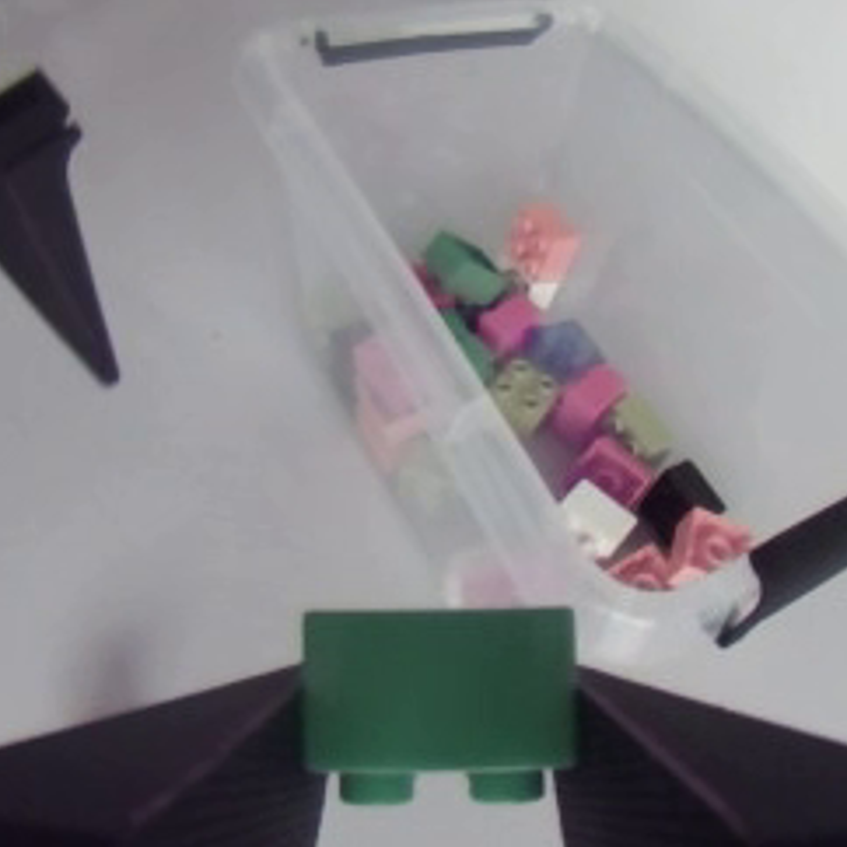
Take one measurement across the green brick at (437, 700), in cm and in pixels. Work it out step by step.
Real size ≈ 2.1 cm
Edge pixels: (437, 610), (437, 771)
Apparent size = 771 - 610 = 161 px
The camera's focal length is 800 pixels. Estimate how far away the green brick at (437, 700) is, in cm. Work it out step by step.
Depth = focal length · real size / apparent size = 800 · 2.1 / 161 = 10.4 cm
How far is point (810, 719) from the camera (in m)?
0.343
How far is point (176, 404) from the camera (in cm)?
39.4
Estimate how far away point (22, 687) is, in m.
0.304
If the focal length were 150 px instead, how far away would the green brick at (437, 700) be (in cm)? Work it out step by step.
Depth = focal length · real size / apparent size = 150 · 2.1 / 161 = 2.0 cm
